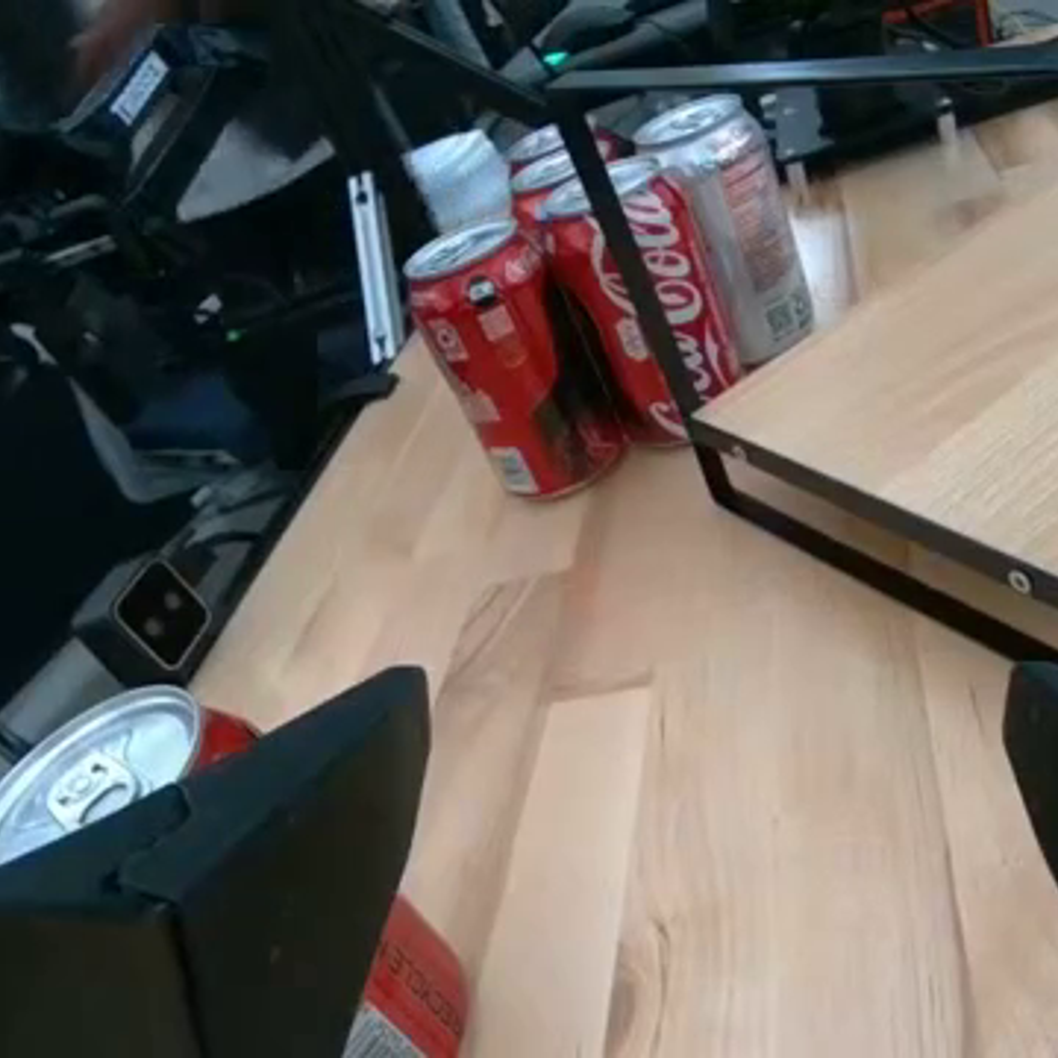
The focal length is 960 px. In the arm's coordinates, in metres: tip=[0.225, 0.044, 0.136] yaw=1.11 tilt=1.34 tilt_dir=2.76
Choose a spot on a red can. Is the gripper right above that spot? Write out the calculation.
Red can: at (656, 207)
Going straight down, the gripper lands: below the image
Offset right in the image ≈ -0.017 m
Offset up in the image ≈ 0.336 m
Image right, in the arm's axes = (cos(yaw), sin(yaw)) = (cos(1.11), sin(1.11)) = (0.445, 0.896)
Image up, in the arm's axes = (-sin(yaw), cos(yaw)) = (-0.896, 0.445)
Move = offset right × image right + offset up × image up = -0.017 × (0.445, 0.896) + 0.336 × (-0.896, 0.445) = (-0.309, 0.134) m
Goal = tip + move = (0.225, 0.044) + (-0.309, 0.134) = (-0.084, 0.178) m
Distance to move = √((-0.309)² + 0.134²) = 0.337 m
Lined up (within 0.02 m)? 0.337 ≥ 0.02, so no
